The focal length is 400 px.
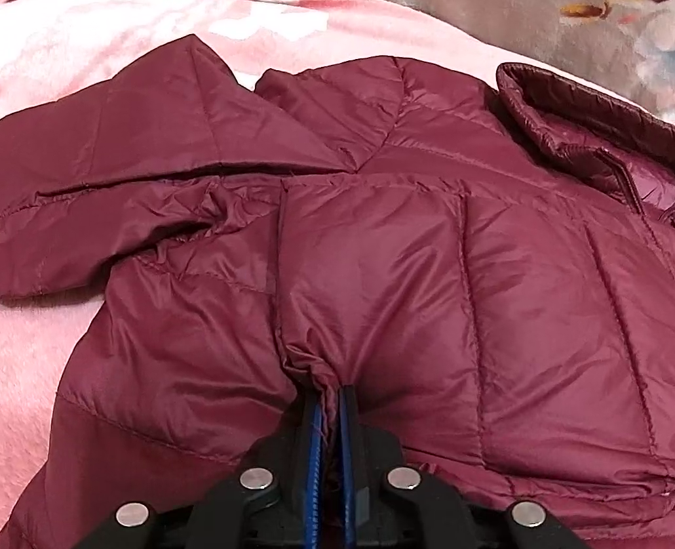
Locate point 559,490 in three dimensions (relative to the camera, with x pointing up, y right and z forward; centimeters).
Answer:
(-6.6, 7.0, 9.8)

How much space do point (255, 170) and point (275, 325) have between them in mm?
75

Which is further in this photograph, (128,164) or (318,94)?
(318,94)

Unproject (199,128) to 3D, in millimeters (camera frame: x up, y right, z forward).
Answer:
(69, -64, 172)

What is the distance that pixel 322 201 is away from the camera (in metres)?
0.155

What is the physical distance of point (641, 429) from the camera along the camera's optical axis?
10.7 centimetres

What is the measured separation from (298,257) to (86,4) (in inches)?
14.43

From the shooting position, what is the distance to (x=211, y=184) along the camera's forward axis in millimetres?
155

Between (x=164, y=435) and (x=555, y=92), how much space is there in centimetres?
31.1

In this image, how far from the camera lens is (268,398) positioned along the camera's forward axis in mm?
110

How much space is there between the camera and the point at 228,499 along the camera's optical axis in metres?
0.068

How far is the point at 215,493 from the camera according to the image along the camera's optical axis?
0.226ft

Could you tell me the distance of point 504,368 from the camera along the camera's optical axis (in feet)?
0.383

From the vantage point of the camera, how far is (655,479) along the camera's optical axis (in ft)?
0.308

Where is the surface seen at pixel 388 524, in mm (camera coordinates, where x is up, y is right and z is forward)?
(-48, 10, 67)

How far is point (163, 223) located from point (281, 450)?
0.306ft

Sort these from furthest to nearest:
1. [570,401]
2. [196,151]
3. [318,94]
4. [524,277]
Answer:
1. [318,94]
2. [196,151]
3. [524,277]
4. [570,401]

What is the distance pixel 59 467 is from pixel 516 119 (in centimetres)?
29.2

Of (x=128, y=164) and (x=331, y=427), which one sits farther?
(x=128, y=164)

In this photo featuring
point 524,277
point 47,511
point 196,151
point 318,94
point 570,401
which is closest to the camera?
point 47,511

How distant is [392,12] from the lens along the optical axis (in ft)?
1.163

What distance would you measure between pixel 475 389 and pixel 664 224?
21.2 centimetres

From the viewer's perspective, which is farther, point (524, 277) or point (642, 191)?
point (642, 191)
